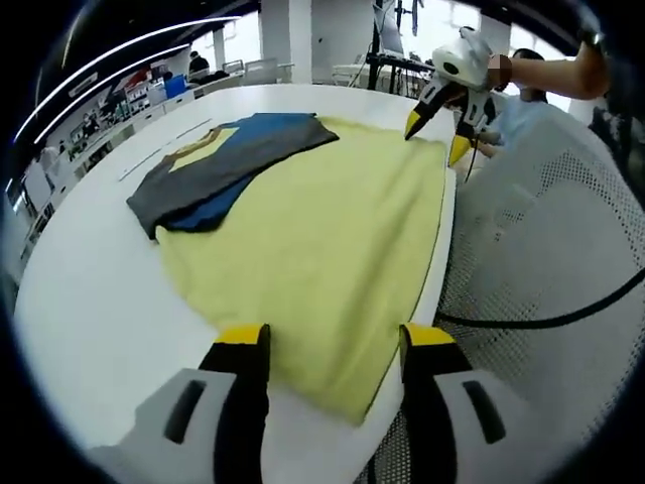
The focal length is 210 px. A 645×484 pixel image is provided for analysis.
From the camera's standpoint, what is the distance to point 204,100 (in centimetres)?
69.4

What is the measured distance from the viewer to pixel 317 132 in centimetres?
29.8

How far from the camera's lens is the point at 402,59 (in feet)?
1.802

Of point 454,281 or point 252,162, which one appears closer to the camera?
point 454,281

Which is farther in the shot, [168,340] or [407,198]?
[407,198]

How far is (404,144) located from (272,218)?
0.743 feet

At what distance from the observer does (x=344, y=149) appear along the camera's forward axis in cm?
26.4

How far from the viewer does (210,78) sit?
176.4cm

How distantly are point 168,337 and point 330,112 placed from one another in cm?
44.4

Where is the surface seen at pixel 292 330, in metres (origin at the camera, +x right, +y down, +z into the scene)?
(-0.024, 0.056, 0.118)

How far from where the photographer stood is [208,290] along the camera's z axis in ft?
0.431

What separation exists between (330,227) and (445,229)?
10.5 centimetres

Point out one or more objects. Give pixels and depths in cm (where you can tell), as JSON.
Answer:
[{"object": "yellow template", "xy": [323, 231], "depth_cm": 16.9}, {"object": "bare forearm", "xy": [549, 76]}, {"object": "white bench", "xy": [92, 323]}]

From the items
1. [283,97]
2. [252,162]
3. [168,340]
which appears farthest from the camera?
[283,97]

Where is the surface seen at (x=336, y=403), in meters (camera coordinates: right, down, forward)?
(0.002, 0.090, 0.089)

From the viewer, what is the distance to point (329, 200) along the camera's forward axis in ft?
0.639

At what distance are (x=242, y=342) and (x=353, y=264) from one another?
0.090 meters

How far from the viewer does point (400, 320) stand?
0.122m
